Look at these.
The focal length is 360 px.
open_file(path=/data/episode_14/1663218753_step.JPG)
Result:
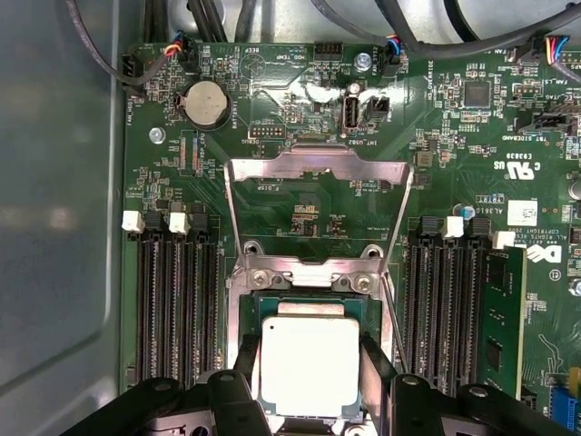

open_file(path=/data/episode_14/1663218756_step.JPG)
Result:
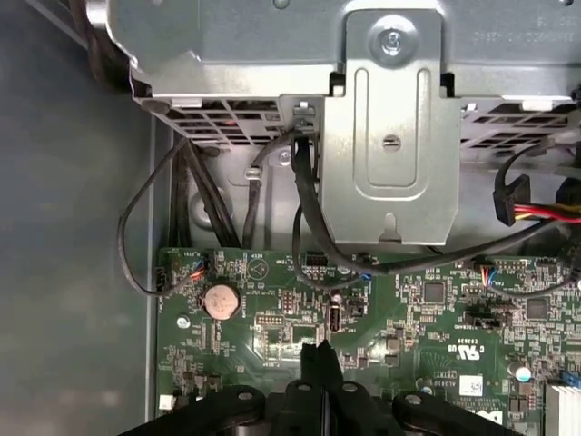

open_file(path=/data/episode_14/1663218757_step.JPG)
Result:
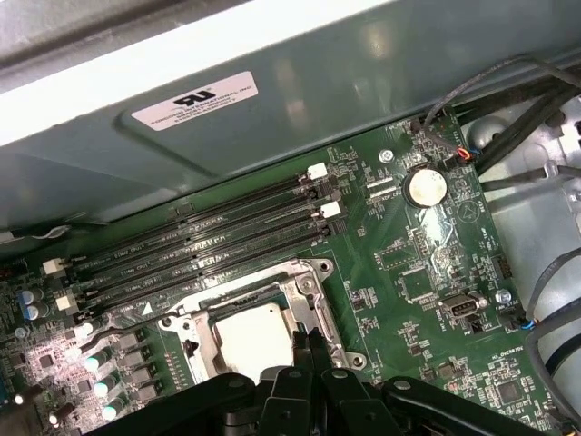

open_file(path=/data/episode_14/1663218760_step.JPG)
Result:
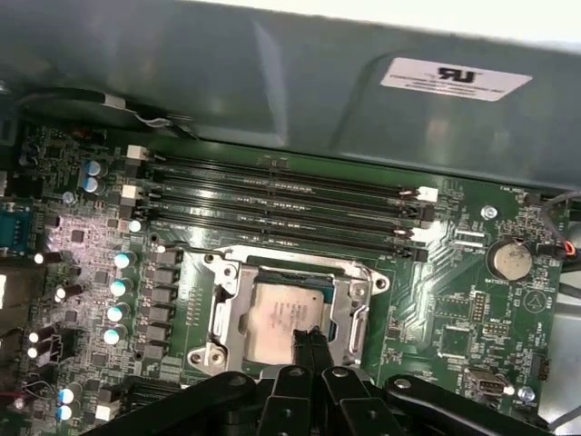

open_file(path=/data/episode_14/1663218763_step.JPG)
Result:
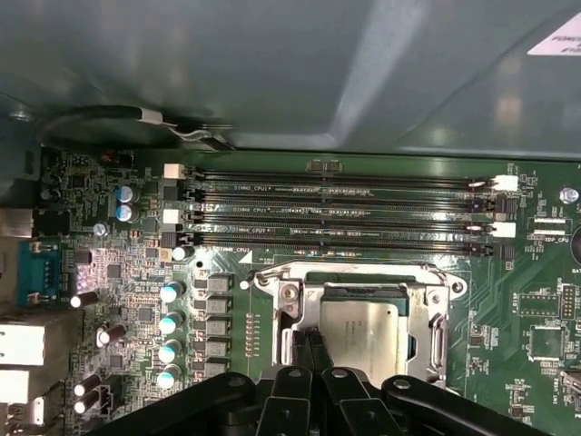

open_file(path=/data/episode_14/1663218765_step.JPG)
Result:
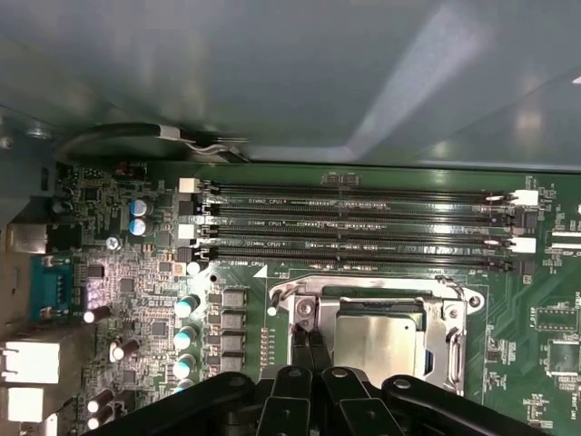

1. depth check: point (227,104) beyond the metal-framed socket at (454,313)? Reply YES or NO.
NO
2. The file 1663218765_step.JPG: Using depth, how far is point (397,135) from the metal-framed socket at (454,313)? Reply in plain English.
It's about 97 millimetres.
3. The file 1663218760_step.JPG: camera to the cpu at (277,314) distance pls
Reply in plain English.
The depth is 190 millimetres.
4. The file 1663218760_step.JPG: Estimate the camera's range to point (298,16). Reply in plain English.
I'd say 71 millimetres.
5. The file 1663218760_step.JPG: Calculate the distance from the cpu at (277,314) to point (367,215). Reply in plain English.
I get 72 millimetres.
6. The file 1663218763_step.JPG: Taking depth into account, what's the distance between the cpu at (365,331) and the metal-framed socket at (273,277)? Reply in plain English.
Roughly 51 millimetres.
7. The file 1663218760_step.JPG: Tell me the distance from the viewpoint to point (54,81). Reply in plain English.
Close to 142 millimetres.
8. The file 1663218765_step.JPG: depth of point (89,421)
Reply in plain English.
It's about 168 millimetres away.
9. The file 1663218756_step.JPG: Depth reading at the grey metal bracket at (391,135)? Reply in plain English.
129 millimetres.
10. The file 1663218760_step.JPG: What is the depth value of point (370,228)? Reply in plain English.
Roughly 195 millimetres.
